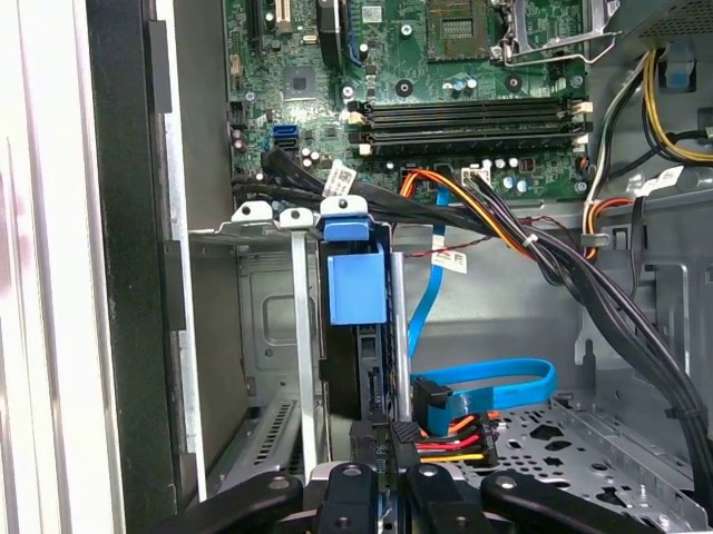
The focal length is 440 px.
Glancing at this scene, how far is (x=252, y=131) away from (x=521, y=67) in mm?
190

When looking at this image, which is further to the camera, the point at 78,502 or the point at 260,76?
the point at 78,502

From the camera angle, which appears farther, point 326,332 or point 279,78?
point 279,78

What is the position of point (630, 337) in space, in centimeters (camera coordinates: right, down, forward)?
(12.7, 3.0, 20.2)

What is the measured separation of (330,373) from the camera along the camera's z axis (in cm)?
17.2

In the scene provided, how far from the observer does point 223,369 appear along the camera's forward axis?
0.26 meters

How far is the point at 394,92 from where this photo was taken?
302 millimetres

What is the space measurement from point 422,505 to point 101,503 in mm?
336

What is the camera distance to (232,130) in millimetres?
295

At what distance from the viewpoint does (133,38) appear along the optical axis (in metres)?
0.15

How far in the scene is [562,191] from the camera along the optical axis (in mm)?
305

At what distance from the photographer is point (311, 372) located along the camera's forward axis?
17.0cm

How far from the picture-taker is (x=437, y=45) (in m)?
0.30

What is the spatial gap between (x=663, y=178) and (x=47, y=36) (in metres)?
0.42

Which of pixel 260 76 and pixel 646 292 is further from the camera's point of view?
pixel 260 76

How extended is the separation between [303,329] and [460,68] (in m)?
0.23

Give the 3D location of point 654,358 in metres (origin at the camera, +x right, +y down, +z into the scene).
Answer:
(0.137, 0.040, 0.199)

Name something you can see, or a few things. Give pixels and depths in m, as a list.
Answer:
- disk [353, 287]: 0.165 m
- metal drive cage [259, 335]: 0.319 m
- motherboard [447, 68]: 0.301 m
